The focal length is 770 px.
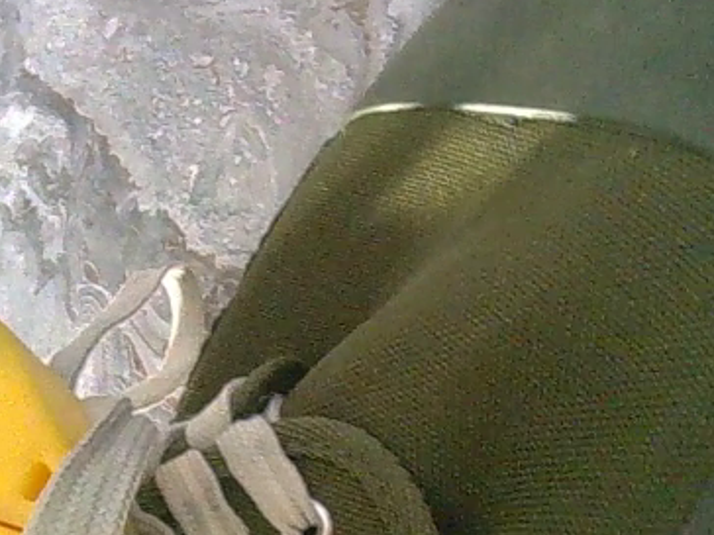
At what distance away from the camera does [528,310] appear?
10.5 centimetres

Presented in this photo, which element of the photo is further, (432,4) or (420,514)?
(432,4)

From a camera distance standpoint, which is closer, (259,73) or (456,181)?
(456,181)

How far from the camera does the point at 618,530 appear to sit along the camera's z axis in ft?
0.301

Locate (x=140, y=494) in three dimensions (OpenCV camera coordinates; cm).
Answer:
(-3.1, 3.3, 10.5)

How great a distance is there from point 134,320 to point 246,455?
148 mm

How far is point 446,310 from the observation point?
0.367ft

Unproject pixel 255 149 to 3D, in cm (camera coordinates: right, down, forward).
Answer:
(-3.0, -3.5, 22.9)

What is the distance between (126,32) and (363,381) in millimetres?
248

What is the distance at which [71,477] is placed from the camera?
9.0 cm

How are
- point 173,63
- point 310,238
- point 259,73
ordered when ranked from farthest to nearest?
point 173,63, point 259,73, point 310,238

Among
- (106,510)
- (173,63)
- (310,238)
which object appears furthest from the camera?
(173,63)

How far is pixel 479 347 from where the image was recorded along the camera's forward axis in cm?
10.6

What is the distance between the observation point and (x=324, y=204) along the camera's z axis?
145 mm

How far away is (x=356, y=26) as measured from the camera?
216 mm

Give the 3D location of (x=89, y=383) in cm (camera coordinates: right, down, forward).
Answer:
(-9.1, 3.9, 25.1)

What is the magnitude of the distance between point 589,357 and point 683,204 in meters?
0.022

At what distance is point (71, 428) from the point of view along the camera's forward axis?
10.1cm

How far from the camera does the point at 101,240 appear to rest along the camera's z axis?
10.84 inches

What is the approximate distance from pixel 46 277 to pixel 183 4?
117mm

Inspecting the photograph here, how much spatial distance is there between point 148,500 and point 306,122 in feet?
0.440

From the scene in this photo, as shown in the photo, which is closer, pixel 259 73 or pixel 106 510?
pixel 106 510
